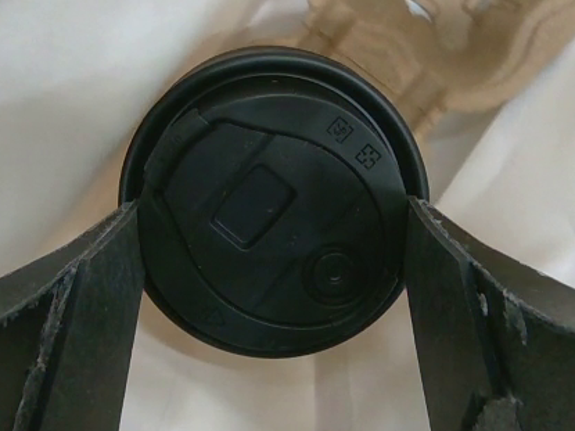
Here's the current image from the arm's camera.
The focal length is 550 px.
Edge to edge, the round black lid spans 77 mm.
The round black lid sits 139 mm from the camera.
